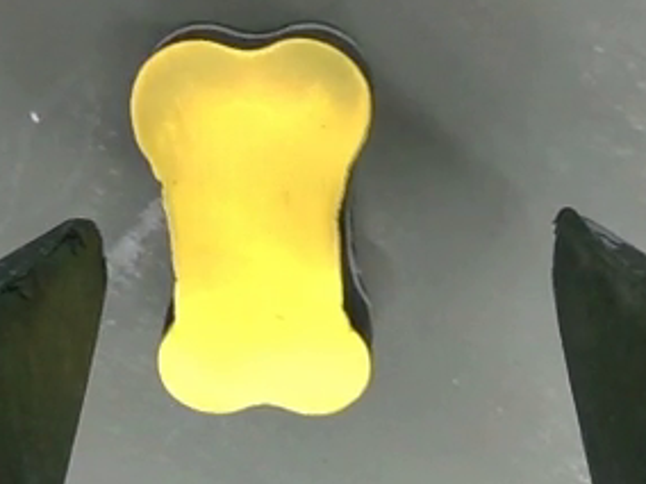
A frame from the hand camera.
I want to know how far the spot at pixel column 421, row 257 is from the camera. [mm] About 176 millimetres.
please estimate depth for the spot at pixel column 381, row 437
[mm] 198 millimetres from the camera.
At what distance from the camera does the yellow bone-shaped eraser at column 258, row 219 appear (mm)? Somewhere near 155 millimetres.
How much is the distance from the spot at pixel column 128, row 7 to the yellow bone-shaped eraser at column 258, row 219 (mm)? It comes to 44 millimetres.
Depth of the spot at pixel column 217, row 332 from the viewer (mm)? 167 millimetres.
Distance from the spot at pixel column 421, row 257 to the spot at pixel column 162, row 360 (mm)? Best guess: 53 millimetres.
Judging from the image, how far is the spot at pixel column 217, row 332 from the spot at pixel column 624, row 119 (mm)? Around 84 millimetres, point to point.
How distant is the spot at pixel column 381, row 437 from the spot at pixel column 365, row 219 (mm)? Roughly 53 millimetres in a straight line.
